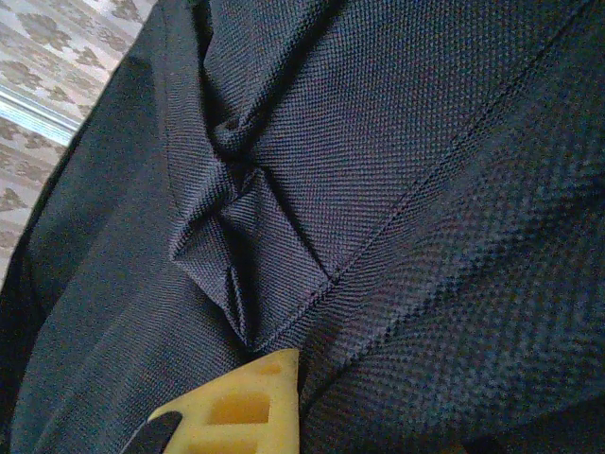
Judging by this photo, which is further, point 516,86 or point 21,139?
point 21,139

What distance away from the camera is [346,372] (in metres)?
0.070

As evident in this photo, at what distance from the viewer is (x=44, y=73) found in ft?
2.141

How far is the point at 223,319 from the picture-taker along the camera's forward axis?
0.123 meters

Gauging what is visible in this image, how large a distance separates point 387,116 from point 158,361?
4.32 inches

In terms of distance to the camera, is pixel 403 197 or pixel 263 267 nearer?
pixel 403 197

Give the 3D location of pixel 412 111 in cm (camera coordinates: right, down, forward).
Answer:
(2.7, -2.9, 9.4)

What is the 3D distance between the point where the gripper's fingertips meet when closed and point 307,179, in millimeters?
53

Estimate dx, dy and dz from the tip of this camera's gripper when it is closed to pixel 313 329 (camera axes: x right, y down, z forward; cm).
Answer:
(0.1, -0.9, 0.2)

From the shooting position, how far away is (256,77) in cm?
11.3

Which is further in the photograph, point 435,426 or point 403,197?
point 403,197

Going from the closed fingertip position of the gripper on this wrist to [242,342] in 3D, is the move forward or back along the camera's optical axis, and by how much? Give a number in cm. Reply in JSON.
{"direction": "forward", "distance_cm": 2.2}

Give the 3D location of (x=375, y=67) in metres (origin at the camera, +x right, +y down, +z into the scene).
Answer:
(0.019, -0.043, 0.099)

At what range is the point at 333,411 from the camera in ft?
0.207

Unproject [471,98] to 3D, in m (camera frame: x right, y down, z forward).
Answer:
(0.039, -0.030, 0.086)

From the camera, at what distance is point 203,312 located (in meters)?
0.128

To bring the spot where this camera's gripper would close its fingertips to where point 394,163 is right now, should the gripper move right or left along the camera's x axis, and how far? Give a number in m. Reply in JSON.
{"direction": "right", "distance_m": 0.022}

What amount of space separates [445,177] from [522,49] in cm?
3.2

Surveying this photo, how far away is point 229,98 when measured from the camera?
12.6 centimetres

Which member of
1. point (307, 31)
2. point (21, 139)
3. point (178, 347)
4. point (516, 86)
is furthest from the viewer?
point (21, 139)

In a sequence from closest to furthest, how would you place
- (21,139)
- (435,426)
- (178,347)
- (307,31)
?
(435,426) → (307,31) → (178,347) → (21,139)

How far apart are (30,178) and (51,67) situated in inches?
8.72

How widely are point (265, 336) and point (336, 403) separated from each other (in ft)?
0.156

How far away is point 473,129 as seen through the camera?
8.4 cm

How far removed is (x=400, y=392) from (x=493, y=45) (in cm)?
7.8

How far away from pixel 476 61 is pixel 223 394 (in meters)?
0.092

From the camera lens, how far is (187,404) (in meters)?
0.066
